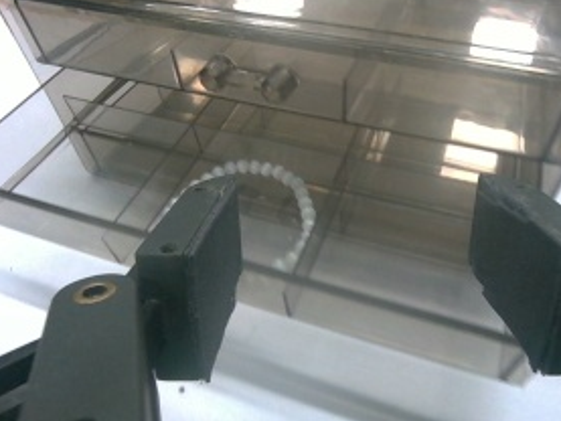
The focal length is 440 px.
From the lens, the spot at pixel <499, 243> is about 9 cm away.
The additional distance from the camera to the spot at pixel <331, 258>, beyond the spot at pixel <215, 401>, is 4 cm.
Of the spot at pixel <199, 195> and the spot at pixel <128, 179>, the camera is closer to the spot at pixel <199, 195>.
